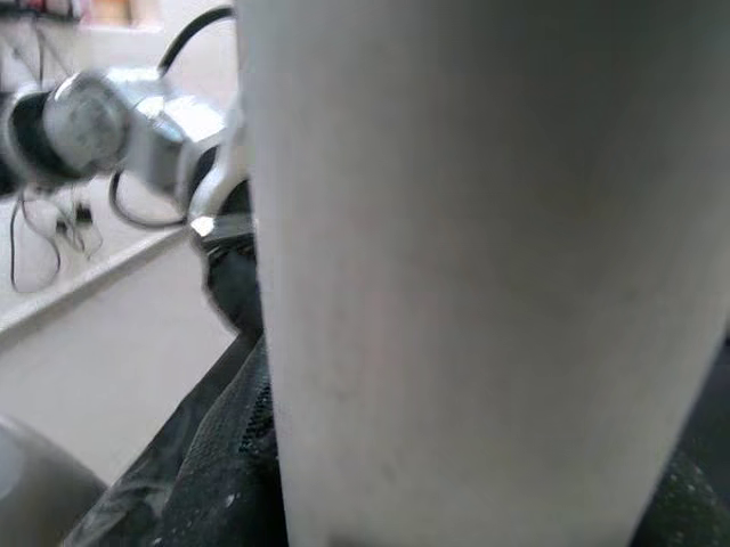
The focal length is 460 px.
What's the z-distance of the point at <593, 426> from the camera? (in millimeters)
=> The depth is 54 millimeters.
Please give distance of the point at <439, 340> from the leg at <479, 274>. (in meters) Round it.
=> They're about 0.01 meters apart.
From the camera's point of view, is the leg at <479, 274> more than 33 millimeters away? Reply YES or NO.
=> YES
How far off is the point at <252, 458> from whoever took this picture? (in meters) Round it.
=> It's roughly 0.06 meters from the lens.
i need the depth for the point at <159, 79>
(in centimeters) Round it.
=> 29 centimeters or so.
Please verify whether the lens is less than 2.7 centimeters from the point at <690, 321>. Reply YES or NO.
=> NO
